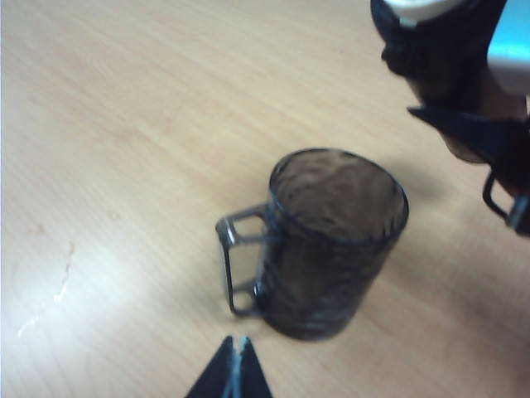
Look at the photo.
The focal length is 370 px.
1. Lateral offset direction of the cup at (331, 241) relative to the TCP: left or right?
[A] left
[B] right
B
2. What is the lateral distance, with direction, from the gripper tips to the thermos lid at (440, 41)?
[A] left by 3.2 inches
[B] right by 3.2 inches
B
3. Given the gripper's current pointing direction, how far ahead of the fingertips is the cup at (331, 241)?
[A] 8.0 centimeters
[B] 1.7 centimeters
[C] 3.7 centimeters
A
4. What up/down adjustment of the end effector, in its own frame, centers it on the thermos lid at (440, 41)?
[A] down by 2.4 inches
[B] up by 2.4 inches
B
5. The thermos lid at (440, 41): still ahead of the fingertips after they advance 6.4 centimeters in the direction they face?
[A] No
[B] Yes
B
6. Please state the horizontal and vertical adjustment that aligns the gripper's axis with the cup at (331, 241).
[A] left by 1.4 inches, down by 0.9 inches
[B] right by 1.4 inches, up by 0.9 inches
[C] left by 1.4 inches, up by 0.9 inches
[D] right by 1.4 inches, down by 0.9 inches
D
